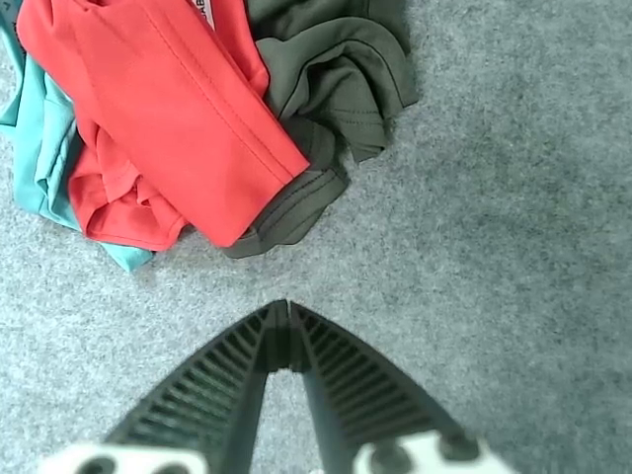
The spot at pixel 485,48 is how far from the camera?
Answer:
Looks like 226 millimeters.
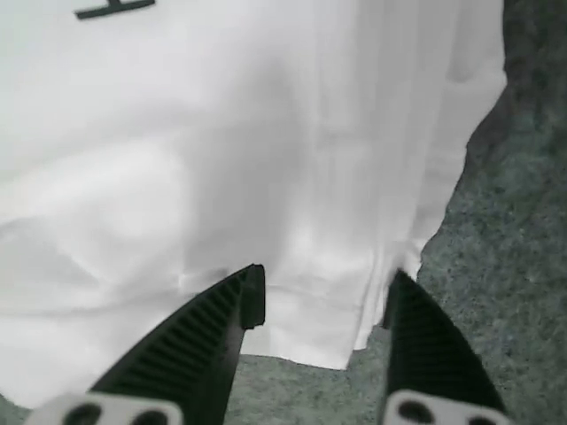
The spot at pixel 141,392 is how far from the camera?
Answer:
Looks like 79 millimeters.
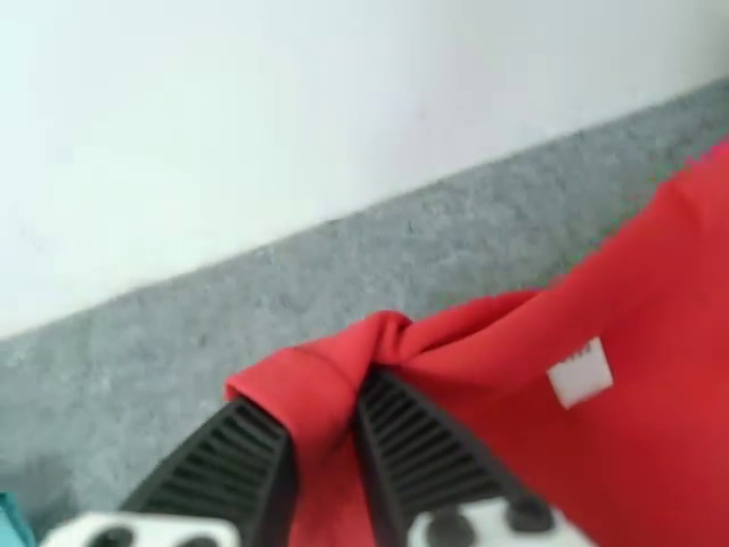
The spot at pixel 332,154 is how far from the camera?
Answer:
Looks like 309 millimeters.
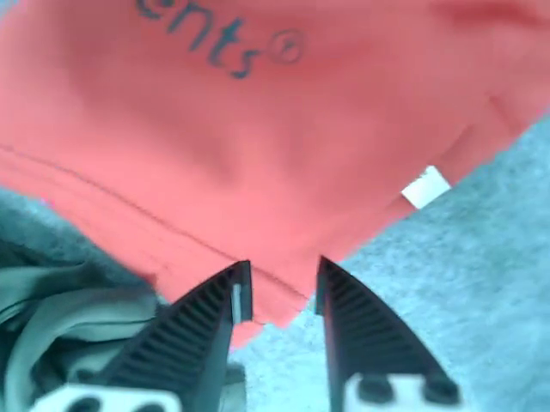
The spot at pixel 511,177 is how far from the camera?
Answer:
Looks like 149 millimeters.
